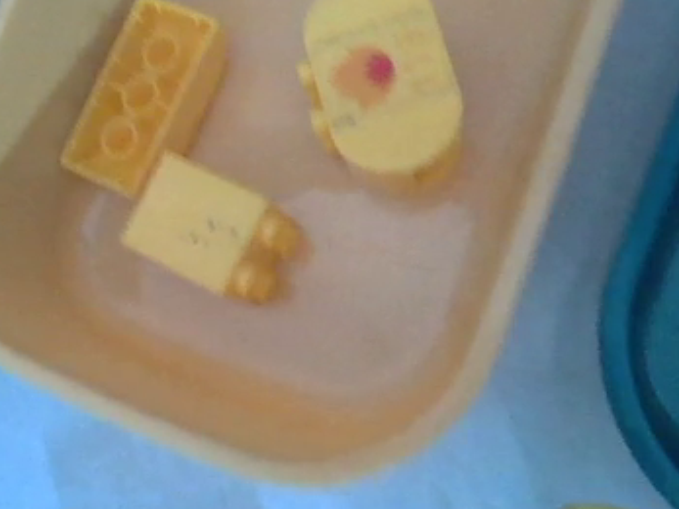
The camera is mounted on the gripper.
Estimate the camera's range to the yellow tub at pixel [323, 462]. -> Somewhere near 7.0 inches.
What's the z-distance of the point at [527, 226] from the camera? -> Close to 7.0 inches.
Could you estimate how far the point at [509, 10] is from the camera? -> I'd say 9.9 inches.
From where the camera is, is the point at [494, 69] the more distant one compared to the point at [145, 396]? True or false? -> True.
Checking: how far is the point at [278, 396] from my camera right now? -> I'd estimate 9.5 inches.
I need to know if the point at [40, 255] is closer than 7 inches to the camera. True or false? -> False.
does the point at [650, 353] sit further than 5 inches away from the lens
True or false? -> True.
